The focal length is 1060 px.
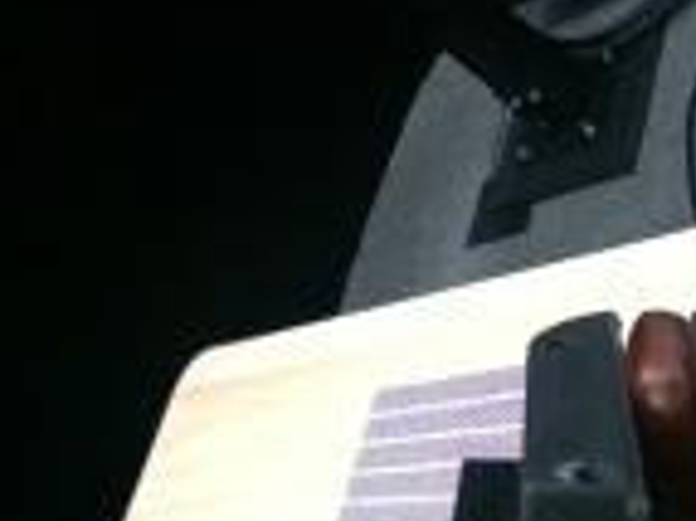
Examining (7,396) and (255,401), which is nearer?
(255,401)

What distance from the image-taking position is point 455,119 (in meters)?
1.707

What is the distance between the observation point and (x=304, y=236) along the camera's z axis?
1.470 metres

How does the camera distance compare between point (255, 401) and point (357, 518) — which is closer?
point (357, 518)

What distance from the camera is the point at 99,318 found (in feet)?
4.117

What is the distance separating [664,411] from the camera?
0.093 meters

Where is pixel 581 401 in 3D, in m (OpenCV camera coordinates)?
(0.020, 0.012, 0.090)

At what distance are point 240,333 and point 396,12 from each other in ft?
1.862

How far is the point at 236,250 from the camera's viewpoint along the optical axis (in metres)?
1.395

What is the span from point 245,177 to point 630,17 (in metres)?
0.632

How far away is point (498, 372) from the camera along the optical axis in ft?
1.278

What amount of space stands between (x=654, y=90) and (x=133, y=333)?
77.7 cm

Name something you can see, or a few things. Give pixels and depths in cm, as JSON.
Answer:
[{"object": "brown handle", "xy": [664, 396], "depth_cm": 9.4}]

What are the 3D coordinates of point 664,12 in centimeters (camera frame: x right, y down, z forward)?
(46.8, -36.9, 153.3)

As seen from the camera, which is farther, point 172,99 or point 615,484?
point 172,99

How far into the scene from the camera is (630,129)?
1441 mm

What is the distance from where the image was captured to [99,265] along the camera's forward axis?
1267 millimetres

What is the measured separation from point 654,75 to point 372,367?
3.803 ft
